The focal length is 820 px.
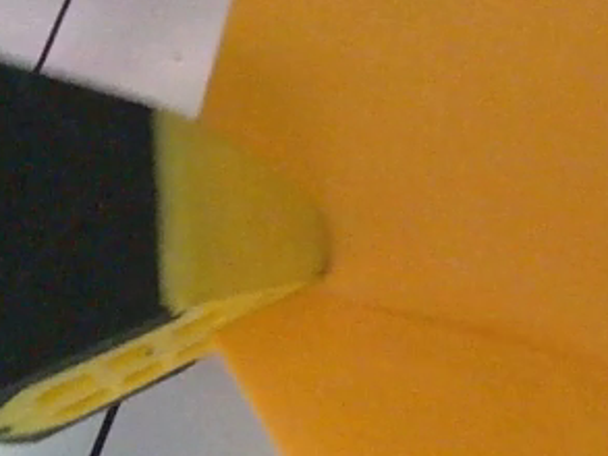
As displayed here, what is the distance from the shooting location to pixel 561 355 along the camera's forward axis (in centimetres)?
15.8

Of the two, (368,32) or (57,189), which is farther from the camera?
(368,32)

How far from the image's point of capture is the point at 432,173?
16.6 centimetres

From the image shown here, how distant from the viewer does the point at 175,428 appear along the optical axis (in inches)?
8.97

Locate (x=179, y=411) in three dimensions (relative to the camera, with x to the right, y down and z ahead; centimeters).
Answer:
(-3.3, 5.0, 22.9)

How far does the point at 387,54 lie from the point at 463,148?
0.026m

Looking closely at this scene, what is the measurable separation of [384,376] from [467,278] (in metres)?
0.026

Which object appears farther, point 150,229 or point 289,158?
point 289,158

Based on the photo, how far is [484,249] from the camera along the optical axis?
16.3 cm

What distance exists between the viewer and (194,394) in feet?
0.746

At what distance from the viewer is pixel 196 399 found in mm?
226

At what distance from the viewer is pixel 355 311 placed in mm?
158

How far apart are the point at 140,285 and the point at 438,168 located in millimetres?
67

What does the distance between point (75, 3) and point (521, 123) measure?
198 millimetres

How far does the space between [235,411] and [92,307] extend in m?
0.098

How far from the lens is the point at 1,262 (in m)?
0.129

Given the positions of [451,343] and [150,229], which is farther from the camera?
[451,343]

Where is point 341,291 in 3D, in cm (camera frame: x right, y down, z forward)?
(0.8, 1.2, 15.9)

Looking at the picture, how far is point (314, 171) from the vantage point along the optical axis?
16.6 centimetres

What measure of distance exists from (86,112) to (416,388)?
0.076 meters

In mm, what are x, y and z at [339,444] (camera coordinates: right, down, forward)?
(7, 40, 152)
